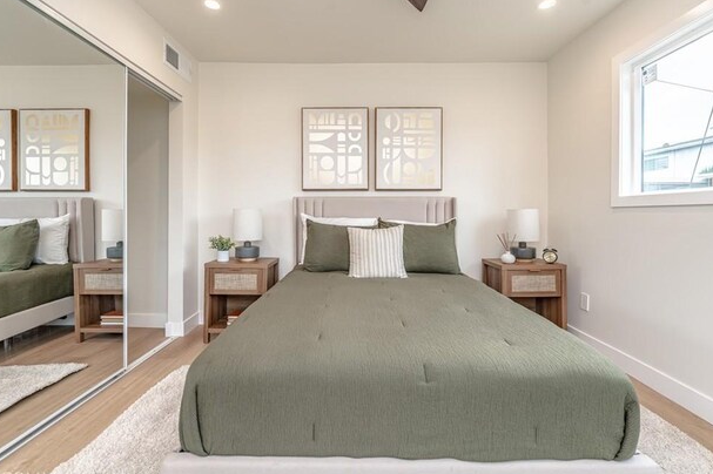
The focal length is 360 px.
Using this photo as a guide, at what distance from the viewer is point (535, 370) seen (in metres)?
1.21

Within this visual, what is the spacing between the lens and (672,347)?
7.11 feet

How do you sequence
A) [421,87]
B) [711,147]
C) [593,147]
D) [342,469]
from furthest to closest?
1. [421,87]
2. [593,147]
3. [711,147]
4. [342,469]

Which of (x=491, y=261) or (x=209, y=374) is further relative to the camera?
(x=491, y=261)

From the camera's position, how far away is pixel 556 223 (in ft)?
11.4

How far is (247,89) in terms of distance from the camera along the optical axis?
360 cm

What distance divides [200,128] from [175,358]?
2.17m

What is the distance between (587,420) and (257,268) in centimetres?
250

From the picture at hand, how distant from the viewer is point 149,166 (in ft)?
11.4

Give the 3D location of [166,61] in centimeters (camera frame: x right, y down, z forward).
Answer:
(-156, -144, 301)

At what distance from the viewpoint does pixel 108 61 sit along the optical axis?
2.38 m

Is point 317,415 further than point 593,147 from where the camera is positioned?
No

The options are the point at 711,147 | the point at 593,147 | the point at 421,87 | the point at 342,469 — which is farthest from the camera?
the point at 421,87

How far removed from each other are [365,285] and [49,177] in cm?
188

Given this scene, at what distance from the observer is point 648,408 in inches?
80.7

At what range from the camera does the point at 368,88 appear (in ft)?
11.8

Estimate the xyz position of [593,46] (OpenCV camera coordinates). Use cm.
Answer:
(189, -152, 289)

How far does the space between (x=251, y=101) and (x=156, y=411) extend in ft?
9.18

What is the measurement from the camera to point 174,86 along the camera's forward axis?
3152mm

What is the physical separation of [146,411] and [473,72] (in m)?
3.80

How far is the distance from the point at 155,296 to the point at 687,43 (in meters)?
4.48

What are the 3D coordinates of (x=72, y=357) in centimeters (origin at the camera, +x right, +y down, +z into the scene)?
(-171, 72, 221)

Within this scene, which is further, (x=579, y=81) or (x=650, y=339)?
(x=579, y=81)
